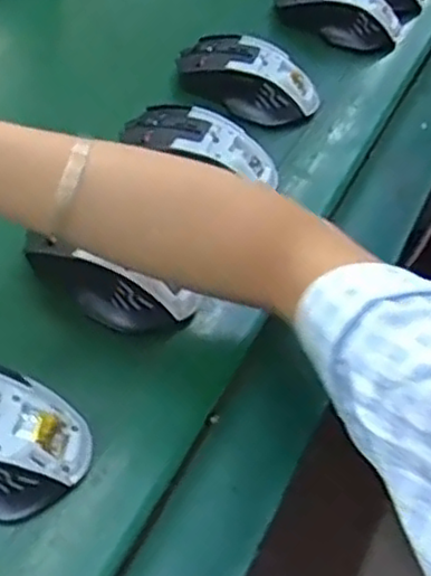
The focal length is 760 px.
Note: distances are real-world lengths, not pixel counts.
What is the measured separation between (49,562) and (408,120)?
1.470 ft

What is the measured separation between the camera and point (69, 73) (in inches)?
37.83

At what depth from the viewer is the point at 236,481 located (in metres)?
0.417

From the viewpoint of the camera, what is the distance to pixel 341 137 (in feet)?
2.049

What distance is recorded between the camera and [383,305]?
34.1 cm

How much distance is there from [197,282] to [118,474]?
11.3 centimetres

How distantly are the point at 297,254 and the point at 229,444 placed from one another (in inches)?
4.53

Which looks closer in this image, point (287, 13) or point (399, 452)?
point (399, 452)

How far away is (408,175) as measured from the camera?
0.593 metres

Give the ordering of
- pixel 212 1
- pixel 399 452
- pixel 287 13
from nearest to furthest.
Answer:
pixel 399 452
pixel 287 13
pixel 212 1

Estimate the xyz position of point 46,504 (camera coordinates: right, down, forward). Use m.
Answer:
(-0.088, 0.111, 0.393)

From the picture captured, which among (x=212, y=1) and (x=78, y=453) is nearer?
(x=78, y=453)

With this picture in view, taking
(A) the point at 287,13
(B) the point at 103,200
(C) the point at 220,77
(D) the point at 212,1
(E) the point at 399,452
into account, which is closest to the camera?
(E) the point at 399,452

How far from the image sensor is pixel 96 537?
392 mm

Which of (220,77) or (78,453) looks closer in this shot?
(78,453)

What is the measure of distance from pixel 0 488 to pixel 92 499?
4.8 cm

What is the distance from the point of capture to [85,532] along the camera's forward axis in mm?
391

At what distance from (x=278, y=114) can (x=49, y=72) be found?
47.4cm

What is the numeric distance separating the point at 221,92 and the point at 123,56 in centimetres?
34.7

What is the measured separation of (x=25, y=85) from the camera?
3.263ft

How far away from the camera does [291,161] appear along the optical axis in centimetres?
58.8

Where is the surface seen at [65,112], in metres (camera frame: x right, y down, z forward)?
(-0.202, -0.236, 0.999)

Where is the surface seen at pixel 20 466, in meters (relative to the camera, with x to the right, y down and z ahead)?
(-0.097, 0.088, 0.377)
